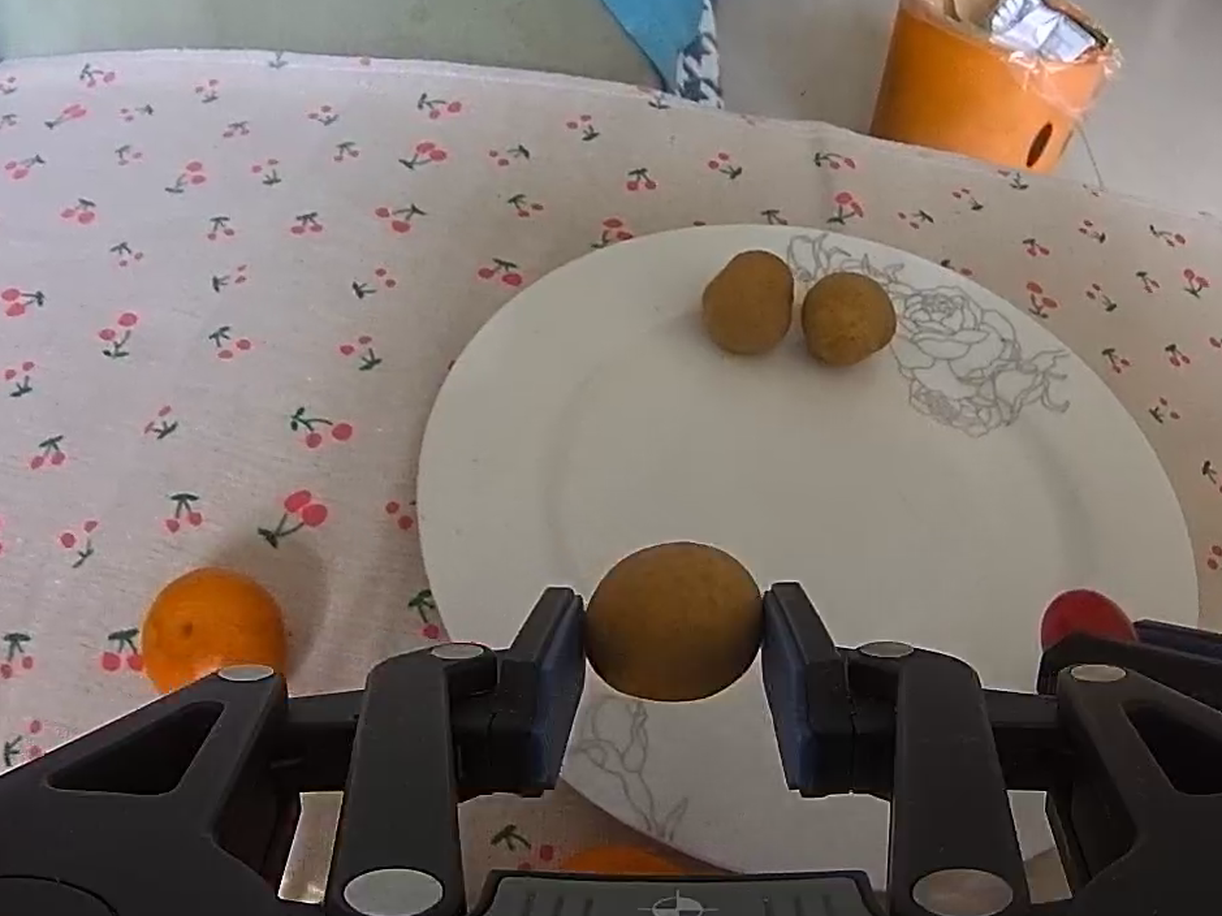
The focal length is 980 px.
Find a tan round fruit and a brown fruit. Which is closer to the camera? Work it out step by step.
Tan round fruit: at (849, 318), depth ~ 26.9 cm
Brown fruit: at (676, 617), depth ~ 13.8 cm
Compare the depths: 13.8 < 26.9
Closer to the camera: brown fruit
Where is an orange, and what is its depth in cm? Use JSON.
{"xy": [212, 617], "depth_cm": 17.7}
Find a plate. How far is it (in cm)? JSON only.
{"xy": [964, 476], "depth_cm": 26.2}
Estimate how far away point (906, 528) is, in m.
0.25
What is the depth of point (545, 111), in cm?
35.4
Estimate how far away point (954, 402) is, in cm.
28.1
